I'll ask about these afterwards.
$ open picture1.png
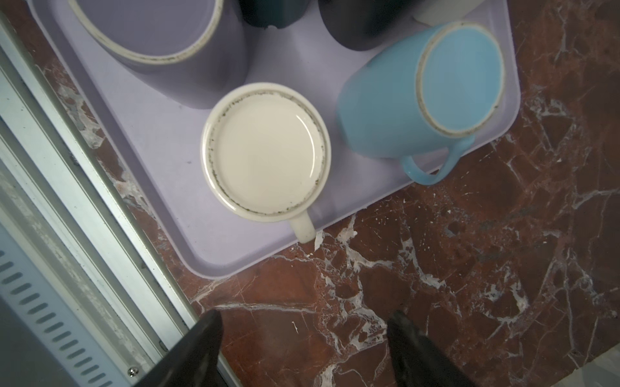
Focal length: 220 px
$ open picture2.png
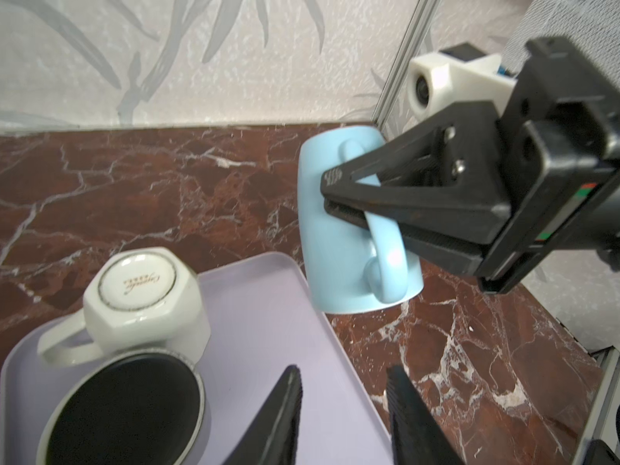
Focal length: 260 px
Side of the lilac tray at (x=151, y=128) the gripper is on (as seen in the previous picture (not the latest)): right
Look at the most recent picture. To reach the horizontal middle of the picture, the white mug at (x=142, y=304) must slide right.
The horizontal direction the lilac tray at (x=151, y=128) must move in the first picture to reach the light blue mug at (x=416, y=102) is right.
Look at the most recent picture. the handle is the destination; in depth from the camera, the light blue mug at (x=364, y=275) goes farther
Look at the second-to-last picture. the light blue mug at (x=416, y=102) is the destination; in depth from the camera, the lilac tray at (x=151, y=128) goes closer
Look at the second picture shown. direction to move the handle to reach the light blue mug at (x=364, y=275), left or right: right
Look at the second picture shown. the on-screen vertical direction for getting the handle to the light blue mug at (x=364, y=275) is up
